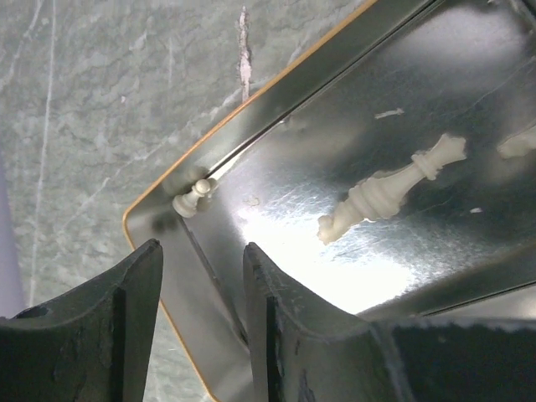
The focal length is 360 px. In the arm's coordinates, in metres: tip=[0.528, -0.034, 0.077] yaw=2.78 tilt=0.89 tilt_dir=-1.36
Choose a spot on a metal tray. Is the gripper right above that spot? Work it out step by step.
Metal tray: at (456, 63)
Going straight down, the gripper lands at: (269, 219)
Error right in the image ≈ 0.080 m
Error up in the image ≈ 0.073 m
Image right, in the arm's axes = (cos(yaw), sin(yaw)) = (cos(2.78), sin(2.78)) = (-0.935, 0.354)
Image up, in the arm's axes = (-sin(yaw), cos(yaw)) = (-0.354, -0.935)
Move = error right × image right + error up × image up = 0.080 × (-0.935, 0.354) + 0.073 × (-0.354, -0.935) = (-0.101, -0.040) m
Goal = tip + move = (0.528, -0.034) + (-0.101, -0.040) = (0.427, -0.074) m
Distance to move = √((-0.101)² + (-0.040)²) = 0.109 m
Lined up (within 0.02 m)? 0.109 ≥ 0.02, so no
